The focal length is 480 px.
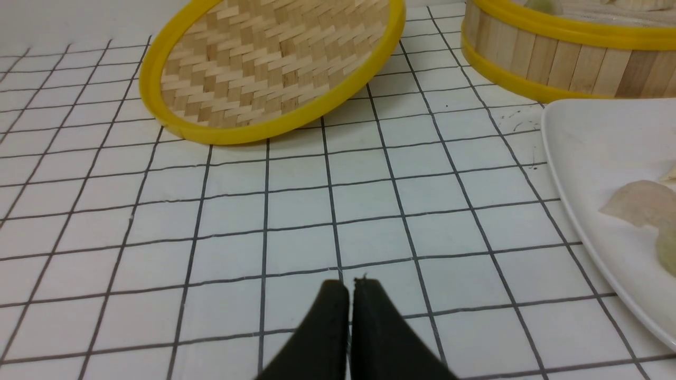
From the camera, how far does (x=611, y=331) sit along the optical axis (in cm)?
25.3

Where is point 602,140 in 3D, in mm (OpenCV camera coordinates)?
(196, -42, 358)

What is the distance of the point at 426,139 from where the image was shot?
0.388m

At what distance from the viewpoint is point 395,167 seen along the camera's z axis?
1.190ft

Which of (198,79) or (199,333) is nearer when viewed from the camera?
(199,333)

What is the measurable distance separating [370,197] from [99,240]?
18.6cm

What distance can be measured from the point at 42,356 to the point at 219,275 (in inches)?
3.97

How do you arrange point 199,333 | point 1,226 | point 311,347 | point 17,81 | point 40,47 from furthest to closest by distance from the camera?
point 40,47
point 17,81
point 1,226
point 199,333
point 311,347

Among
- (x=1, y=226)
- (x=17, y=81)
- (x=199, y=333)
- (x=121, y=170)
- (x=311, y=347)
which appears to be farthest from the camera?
(x=17, y=81)

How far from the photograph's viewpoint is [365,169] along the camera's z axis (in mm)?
362

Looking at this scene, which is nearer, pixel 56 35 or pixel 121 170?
pixel 121 170

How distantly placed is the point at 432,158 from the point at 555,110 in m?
0.097

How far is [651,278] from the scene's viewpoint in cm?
26.9

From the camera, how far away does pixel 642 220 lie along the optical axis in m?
0.297

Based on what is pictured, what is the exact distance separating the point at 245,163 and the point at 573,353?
0.257 metres

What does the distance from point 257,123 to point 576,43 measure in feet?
0.839

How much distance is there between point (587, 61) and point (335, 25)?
22.2 centimetres

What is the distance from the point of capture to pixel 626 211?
0.302 m

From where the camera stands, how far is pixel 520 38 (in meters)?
0.401

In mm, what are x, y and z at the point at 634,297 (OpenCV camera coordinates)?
(155, 54, 253)

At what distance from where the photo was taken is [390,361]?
79mm

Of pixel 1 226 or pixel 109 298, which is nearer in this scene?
pixel 109 298

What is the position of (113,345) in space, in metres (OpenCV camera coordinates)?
(-0.124, 0.082, 0.261)
